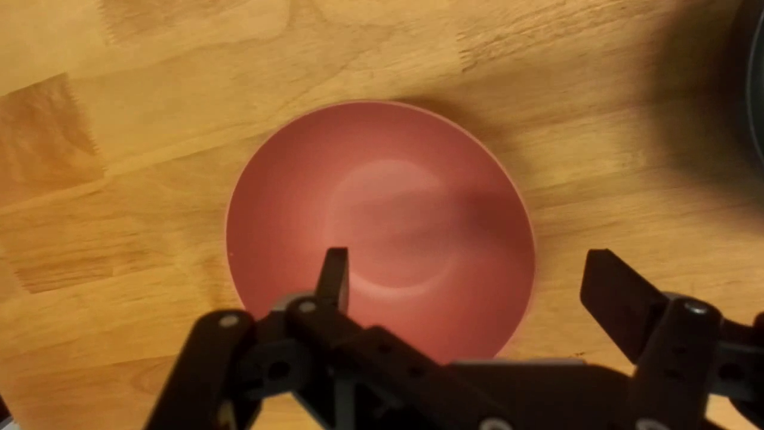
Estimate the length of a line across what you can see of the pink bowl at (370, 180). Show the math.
Actual size ≈ 17.7 cm
Edges: (235, 187), (534, 260)
Apparent size = sqrt((534 - 235)^2 + (260 - 187)^2) = 308 px
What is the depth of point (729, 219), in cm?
26.0
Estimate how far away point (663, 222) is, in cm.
26.7
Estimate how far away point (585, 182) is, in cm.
26.9
